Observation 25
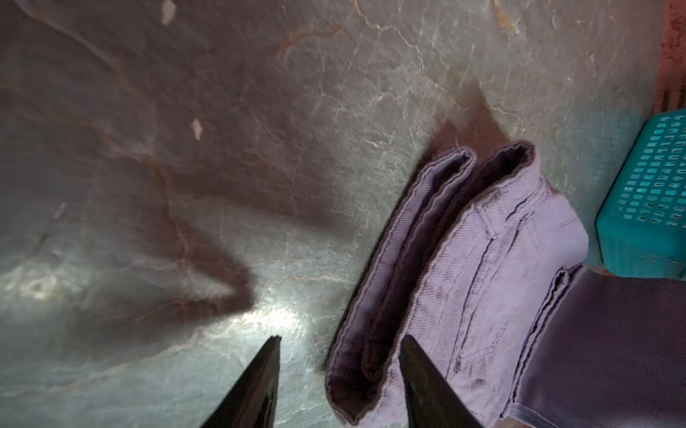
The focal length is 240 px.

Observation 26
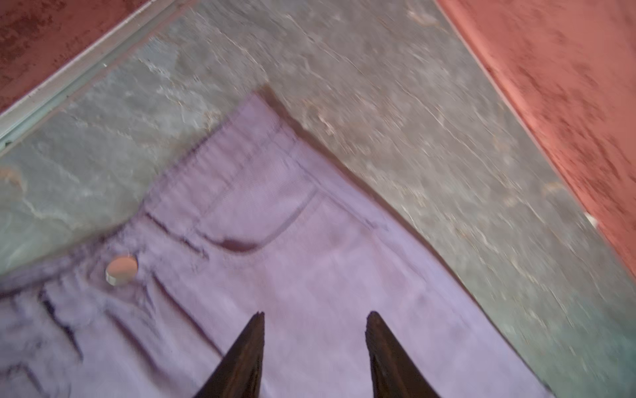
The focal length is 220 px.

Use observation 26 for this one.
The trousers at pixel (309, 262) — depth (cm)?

21.3

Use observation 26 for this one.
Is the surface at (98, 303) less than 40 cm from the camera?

Yes

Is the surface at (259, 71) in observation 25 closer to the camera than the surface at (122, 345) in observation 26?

Yes

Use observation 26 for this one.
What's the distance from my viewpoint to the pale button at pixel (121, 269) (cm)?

17.4

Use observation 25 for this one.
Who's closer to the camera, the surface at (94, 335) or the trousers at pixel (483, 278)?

surface at (94, 335)

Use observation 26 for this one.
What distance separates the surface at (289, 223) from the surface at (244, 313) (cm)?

8.3

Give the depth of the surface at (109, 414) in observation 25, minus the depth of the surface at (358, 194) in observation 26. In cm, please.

-14.4

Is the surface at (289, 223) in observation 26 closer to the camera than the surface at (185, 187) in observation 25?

No

